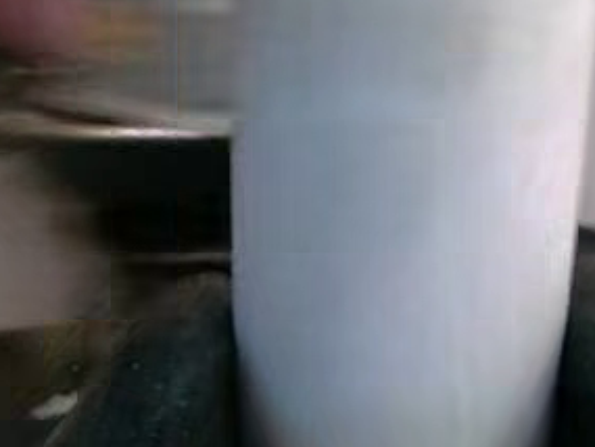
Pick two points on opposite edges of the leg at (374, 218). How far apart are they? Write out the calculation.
Real size ≈ 3.1 cm
Edge pixels: (232, 218), (574, 220)
Apparent size = sqrt((574 - 232)^2 + (220 - 218)^2) = 342 px
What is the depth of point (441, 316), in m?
0.069
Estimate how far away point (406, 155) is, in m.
0.066
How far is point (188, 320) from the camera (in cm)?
8.0
